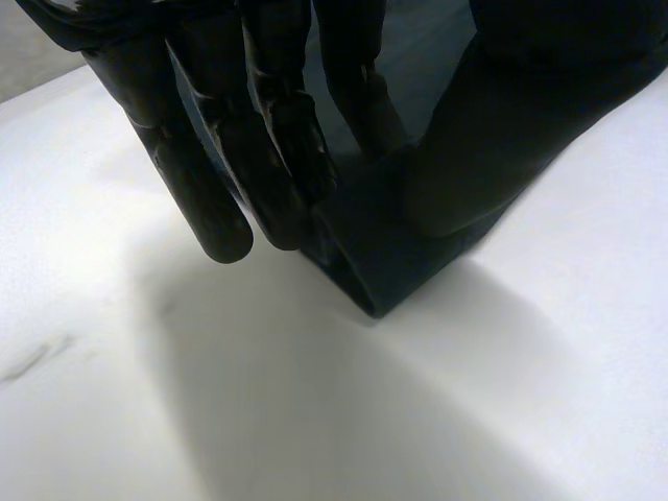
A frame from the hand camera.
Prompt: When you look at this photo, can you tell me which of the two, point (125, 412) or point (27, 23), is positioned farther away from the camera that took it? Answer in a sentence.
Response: That would be point (27, 23).

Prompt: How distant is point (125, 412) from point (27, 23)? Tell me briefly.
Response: ~632 millimeters

